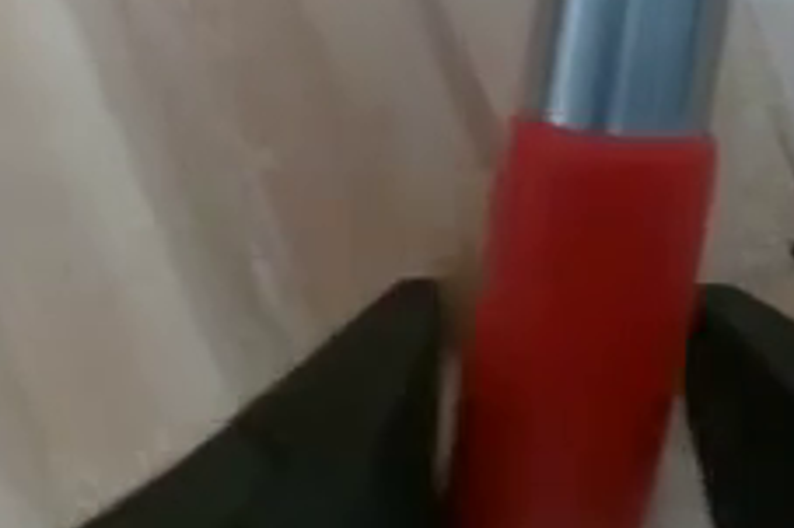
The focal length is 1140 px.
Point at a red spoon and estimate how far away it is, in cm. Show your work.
Pixel: (564, 340)
Opposite edges: (524, 117), (714, 148)
Apparent size = √((714 − 524)² + (148 − 117)²) = 193 px
Real size ≈ 1.6 cm
Distance from the camera = focal length × real size / apparent size = 1140 × 1.6 / 193 = 9.5 cm
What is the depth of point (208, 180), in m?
0.11
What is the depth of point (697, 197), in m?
0.09
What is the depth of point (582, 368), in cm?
9.1
